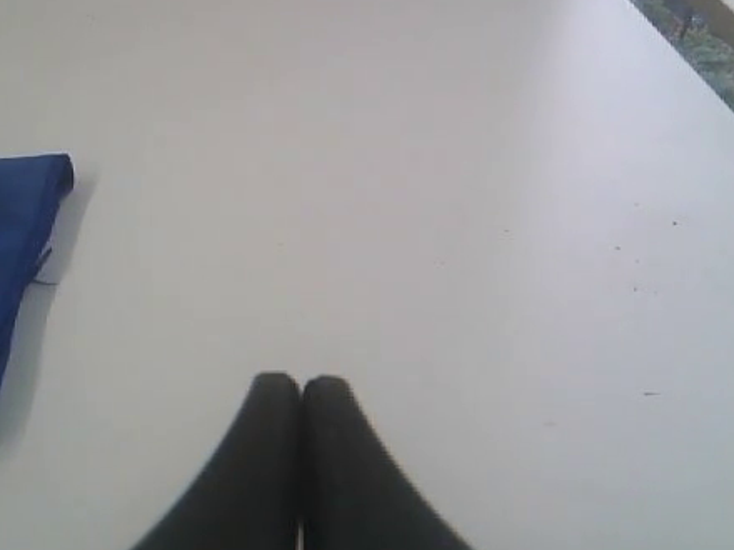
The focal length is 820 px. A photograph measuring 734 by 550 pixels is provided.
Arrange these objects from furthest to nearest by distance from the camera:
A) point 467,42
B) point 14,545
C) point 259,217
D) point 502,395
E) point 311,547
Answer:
point 467,42 > point 259,217 > point 502,395 > point 14,545 > point 311,547

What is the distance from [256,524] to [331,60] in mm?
500

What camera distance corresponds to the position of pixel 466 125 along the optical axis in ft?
1.592

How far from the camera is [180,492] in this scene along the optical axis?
290mm

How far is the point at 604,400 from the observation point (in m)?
0.328

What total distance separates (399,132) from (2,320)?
24.6cm

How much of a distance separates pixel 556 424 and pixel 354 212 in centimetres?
15.2

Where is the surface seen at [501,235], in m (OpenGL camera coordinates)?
(0.065, 0.019, -0.405)

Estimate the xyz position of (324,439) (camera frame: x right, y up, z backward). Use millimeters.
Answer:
(-5, -19, -97)

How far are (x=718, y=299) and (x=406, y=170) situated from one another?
0.535 ft

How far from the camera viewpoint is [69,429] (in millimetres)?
309

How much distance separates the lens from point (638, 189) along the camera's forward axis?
436mm

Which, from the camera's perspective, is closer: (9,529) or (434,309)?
(9,529)

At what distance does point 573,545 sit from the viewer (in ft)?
0.921

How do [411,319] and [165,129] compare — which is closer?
[411,319]

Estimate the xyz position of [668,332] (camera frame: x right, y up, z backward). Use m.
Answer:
(0.124, -0.023, -0.357)

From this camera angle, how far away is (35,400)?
0.319 meters

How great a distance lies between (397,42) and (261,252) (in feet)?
0.814

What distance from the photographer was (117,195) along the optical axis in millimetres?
426

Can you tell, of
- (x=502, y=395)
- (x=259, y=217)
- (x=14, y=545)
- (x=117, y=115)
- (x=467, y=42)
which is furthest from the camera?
(x=467, y=42)

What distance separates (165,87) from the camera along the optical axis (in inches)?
20.41

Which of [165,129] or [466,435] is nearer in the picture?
[466,435]
